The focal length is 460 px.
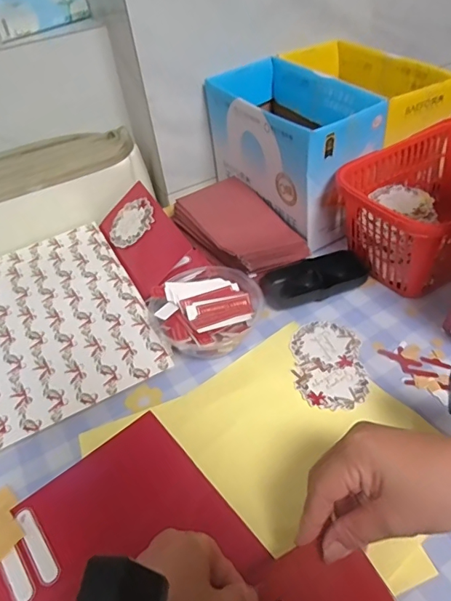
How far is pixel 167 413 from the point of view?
0.424 m

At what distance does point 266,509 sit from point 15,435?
0.745ft

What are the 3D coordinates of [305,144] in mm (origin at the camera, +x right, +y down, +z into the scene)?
(84, -163, 479)

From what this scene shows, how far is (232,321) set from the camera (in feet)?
1.507

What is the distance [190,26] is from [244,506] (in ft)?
1.806

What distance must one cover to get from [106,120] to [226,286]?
35.1cm

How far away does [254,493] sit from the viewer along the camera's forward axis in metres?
0.364

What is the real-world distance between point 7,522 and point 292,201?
0.431 m

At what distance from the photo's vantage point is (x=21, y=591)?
1.093ft

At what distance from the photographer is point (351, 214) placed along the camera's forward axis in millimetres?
500

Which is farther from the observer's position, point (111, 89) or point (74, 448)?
point (111, 89)

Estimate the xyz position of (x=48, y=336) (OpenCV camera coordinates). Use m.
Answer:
(-0.187, 0.038, 0.486)

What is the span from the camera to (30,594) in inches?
13.06

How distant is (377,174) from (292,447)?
0.335 m

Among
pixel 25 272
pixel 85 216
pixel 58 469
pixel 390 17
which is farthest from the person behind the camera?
pixel 390 17

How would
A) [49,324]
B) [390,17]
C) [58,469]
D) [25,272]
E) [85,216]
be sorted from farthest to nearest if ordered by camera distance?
[390,17] > [85,216] > [25,272] > [49,324] > [58,469]

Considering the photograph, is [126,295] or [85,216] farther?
[85,216]

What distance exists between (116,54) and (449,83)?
422 millimetres

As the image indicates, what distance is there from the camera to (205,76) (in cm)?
61.0

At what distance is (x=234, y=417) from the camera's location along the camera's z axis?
1.349 feet

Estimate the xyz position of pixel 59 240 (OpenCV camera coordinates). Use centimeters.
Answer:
(-22.2, -8.1, 61.6)

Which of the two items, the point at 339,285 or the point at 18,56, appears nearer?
the point at 339,285

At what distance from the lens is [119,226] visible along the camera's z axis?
60.0 cm
